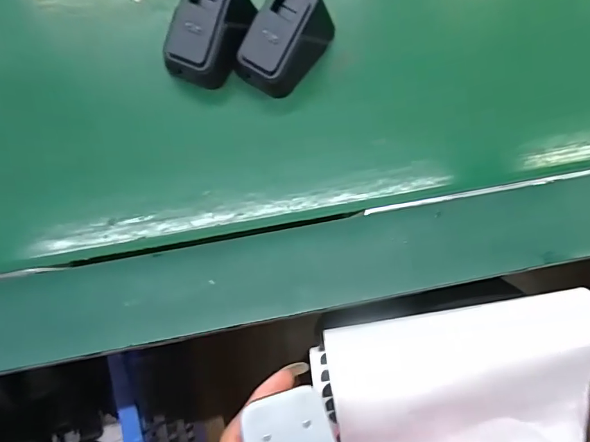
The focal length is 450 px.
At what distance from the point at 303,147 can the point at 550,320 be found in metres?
1.165

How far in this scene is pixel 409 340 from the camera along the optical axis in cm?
28.5

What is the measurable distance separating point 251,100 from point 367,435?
1.170 metres

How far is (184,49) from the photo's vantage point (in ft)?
0.947

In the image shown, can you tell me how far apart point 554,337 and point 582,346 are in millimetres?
16

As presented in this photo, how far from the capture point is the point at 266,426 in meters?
0.221

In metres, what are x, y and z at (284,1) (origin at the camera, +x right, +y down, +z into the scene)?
(-0.005, -0.139, 0.290)

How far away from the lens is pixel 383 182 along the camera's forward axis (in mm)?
285

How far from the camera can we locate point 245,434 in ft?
0.718

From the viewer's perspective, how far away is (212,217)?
282 mm

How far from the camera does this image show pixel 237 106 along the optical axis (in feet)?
4.473

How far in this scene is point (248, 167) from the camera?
1.390 meters

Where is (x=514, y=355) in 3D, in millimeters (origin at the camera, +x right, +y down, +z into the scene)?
(141, 86, 272)

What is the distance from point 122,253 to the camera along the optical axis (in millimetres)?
282

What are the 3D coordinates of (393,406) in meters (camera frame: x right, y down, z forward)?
(0.064, 0.118, 0.277)

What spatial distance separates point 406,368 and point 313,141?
1151 mm
